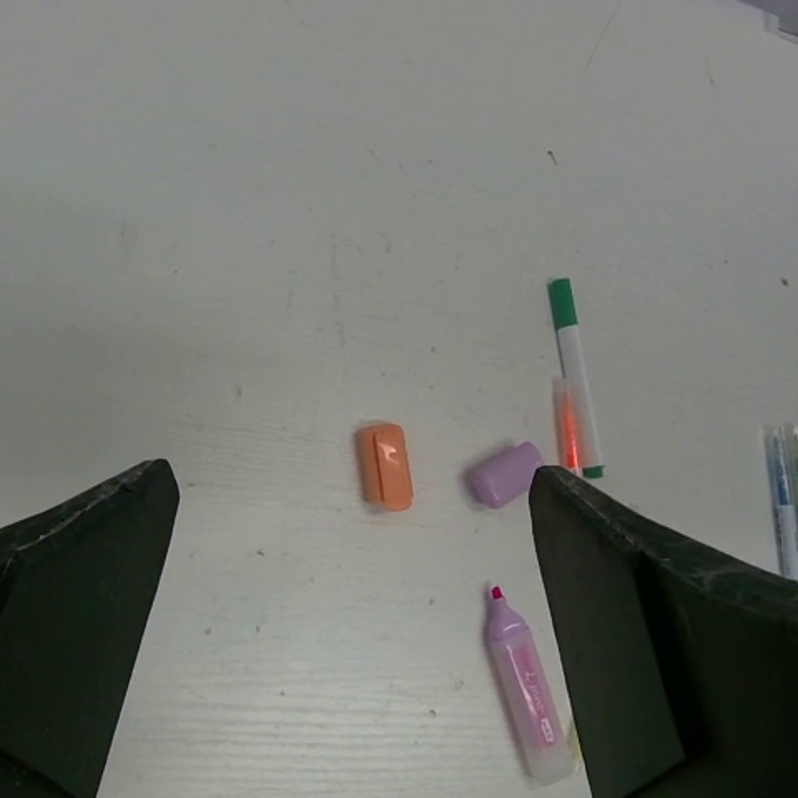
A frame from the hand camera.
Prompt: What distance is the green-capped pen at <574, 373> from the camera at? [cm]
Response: I'd estimate 39.5 cm.

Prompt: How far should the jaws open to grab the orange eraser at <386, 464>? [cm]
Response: Looks like 2.5 cm.

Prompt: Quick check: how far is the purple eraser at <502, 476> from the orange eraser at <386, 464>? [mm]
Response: Around 66 mm.

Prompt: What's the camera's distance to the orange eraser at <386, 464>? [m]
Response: The depth is 0.335 m.

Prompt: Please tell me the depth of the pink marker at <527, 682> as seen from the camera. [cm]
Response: I'd estimate 34.3 cm.

